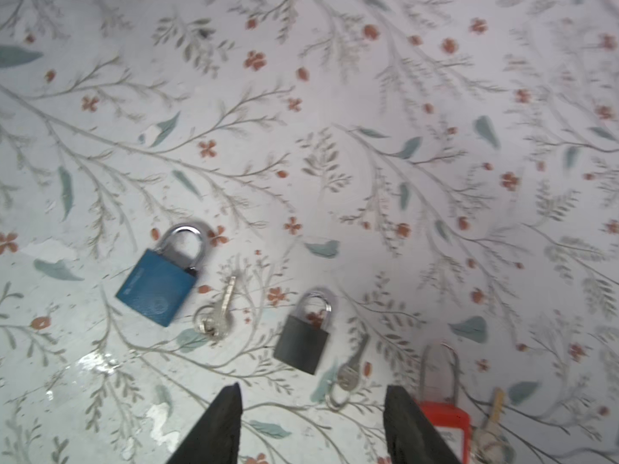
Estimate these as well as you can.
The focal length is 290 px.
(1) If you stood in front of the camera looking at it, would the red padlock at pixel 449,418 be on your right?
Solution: no
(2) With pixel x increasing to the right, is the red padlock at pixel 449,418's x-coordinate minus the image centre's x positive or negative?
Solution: positive
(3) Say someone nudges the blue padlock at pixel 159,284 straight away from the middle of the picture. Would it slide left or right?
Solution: left
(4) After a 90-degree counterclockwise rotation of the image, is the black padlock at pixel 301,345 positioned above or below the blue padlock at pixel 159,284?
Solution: above
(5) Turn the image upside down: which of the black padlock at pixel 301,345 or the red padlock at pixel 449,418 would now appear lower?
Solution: the black padlock
